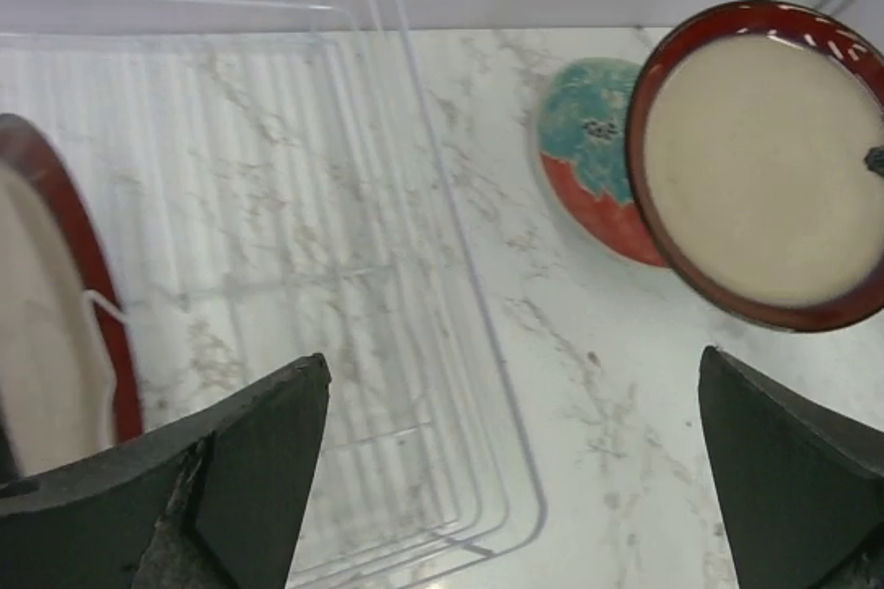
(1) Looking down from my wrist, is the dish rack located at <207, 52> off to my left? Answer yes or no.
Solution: yes
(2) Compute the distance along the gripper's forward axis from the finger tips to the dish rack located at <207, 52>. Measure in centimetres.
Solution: Something like 35.2 centimetres.
